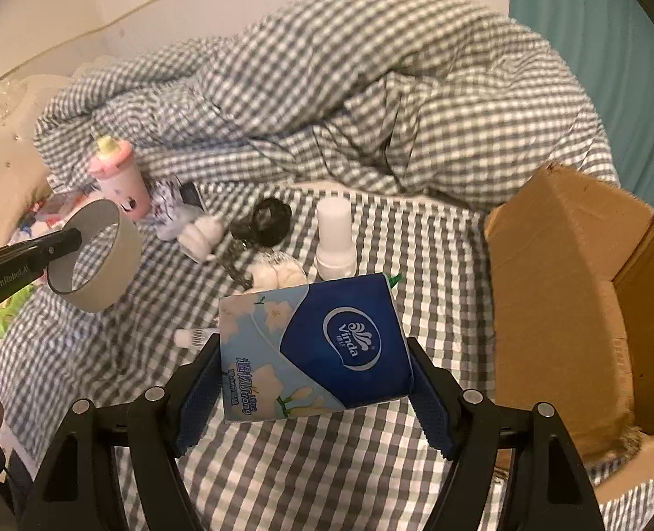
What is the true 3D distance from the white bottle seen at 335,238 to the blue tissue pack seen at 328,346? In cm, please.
distance from the white bottle seen at 335,238 to the blue tissue pack seen at 328,346 is roughly 17.5 cm
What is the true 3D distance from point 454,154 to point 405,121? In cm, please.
distance from point 454,154 to point 405,121 is roughly 7.5 cm
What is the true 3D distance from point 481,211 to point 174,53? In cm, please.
distance from point 481,211 to point 174,53 is roughly 64.1 cm
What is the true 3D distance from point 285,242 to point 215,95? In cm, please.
distance from point 285,242 to point 215,95 is roughly 25.1 cm
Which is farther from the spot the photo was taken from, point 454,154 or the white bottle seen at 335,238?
Comparing how far point 454,154 and the white bottle seen at 335,238 are from the camera, the farther is point 454,154.
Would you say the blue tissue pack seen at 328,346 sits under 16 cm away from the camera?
yes
